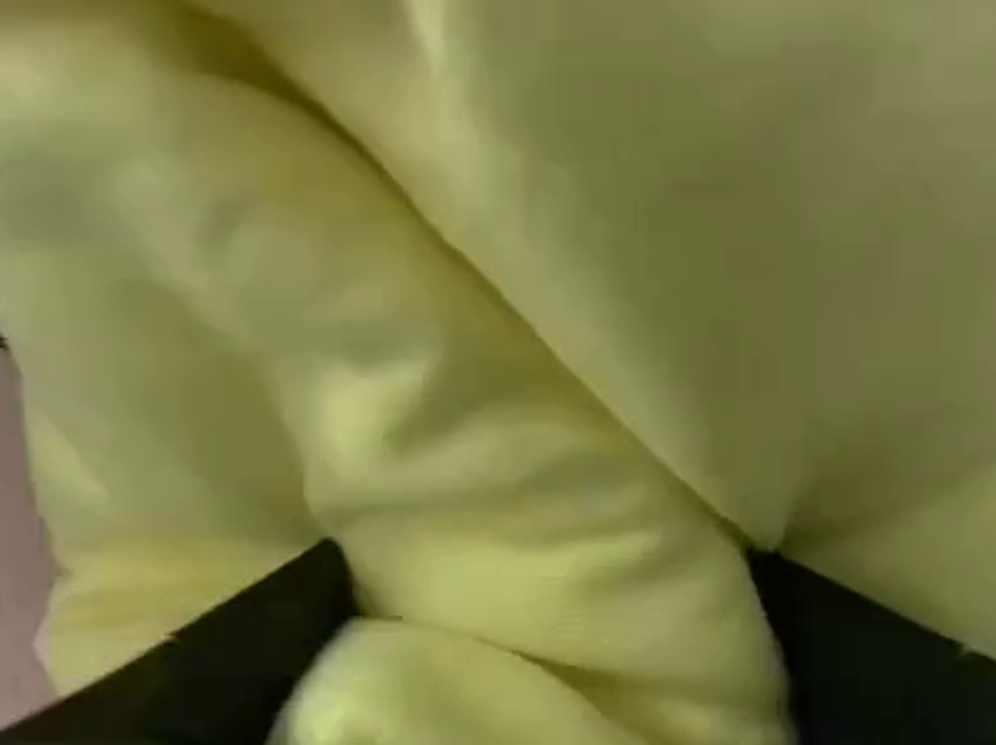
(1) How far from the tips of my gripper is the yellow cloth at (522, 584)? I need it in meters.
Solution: 0.028 meters
